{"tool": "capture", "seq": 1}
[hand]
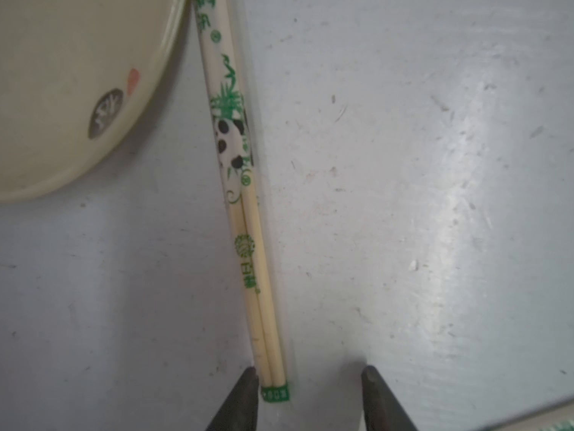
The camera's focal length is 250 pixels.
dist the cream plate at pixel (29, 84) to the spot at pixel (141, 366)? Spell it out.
eleven centimetres
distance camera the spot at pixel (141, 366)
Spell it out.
eleven centimetres
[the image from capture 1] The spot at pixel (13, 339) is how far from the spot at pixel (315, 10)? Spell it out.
eighteen centimetres
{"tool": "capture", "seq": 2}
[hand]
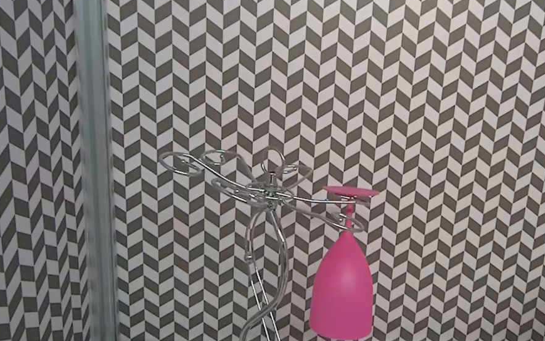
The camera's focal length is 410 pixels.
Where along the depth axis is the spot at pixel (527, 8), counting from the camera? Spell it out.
fifty-six centimetres
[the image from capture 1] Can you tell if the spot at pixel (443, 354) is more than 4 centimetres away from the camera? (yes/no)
yes
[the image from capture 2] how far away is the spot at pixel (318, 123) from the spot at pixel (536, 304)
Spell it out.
forty-nine centimetres
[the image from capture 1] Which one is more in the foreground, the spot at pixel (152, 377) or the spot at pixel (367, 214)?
the spot at pixel (367, 214)
